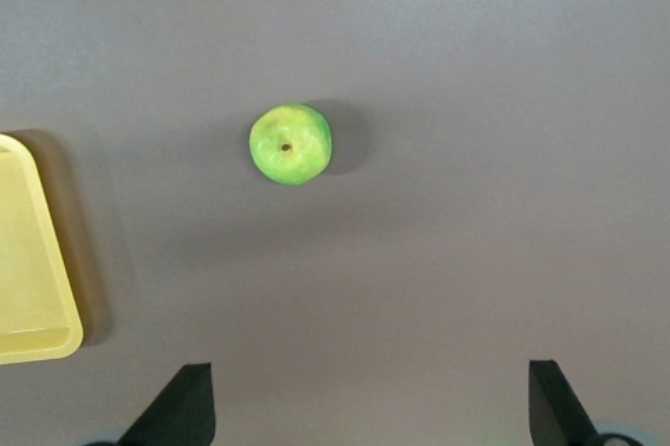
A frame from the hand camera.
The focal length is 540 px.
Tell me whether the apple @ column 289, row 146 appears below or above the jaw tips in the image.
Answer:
In the image, the apple @ column 289, row 146 is above the jaw tips.
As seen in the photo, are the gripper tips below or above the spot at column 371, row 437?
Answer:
The gripper tips appear above the spot at column 371, row 437 in the photo.
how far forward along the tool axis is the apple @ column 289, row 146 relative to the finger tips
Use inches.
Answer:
To be level with the apple @ column 289, row 146, the gripper must still advance 14.2 inches.
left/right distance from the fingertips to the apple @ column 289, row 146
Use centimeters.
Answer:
Lining my fingers up with the apple @ column 289, row 146 takes a sideways move of 9.8 centimeters left.
